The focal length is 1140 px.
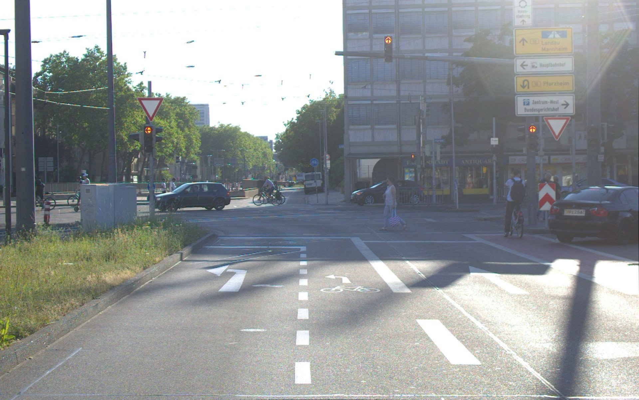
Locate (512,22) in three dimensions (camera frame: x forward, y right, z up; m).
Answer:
(76.92, 13.14, 11.64)

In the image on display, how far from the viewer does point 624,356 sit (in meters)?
10.1

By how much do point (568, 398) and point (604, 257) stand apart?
49.8 ft

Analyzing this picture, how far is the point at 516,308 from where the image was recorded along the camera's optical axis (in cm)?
1365

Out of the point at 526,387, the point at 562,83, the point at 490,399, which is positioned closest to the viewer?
the point at 490,399

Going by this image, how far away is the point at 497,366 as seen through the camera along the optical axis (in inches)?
371

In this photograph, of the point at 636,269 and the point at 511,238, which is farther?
the point at 511,238

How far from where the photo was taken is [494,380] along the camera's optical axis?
8785 millimetres

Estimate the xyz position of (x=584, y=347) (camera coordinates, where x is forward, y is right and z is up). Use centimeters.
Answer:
(1046, 245, -138)

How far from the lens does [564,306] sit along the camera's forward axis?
555 inches

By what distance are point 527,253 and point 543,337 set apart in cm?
1285

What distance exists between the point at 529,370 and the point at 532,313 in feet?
14.3

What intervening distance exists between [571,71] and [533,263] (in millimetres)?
16318

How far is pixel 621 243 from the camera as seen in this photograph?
88.7ft

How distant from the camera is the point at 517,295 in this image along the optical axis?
15108 mm

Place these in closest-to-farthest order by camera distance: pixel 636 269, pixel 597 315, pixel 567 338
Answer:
pixel 567 338, pixel 597 315, pixel 636 269

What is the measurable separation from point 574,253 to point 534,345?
13.4 metres

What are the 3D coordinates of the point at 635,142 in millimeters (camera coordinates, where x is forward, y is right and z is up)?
(75126, 20926, 3488)

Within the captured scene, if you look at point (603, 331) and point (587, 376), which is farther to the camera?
point (603, 331)

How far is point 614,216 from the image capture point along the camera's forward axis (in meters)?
26.3

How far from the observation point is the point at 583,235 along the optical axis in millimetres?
27314

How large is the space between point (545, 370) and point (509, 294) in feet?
19.6

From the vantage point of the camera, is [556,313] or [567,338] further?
[556,313]
